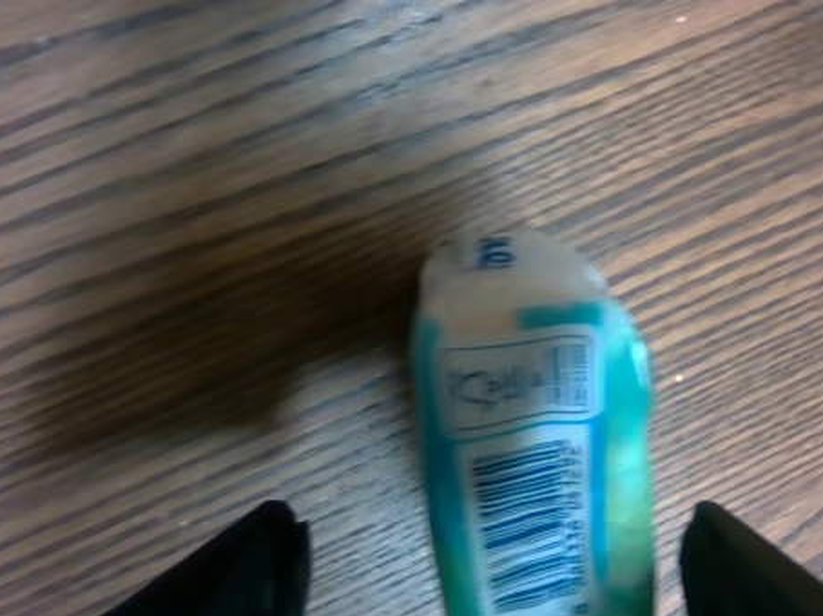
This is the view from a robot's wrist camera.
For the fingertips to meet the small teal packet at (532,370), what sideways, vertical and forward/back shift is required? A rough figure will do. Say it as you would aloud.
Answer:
one centimetre to the right / four centimetres up / one centimetre back
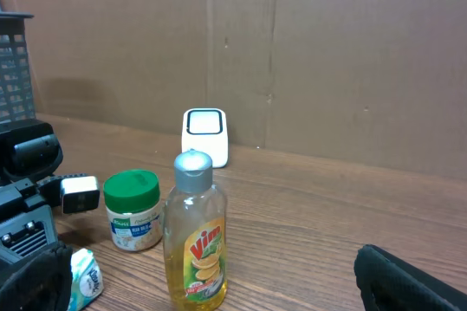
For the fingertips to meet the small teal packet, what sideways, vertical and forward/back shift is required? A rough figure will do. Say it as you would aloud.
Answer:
thirteen centimetres to the left / sixteen centimetres down / twelve centimetres forward
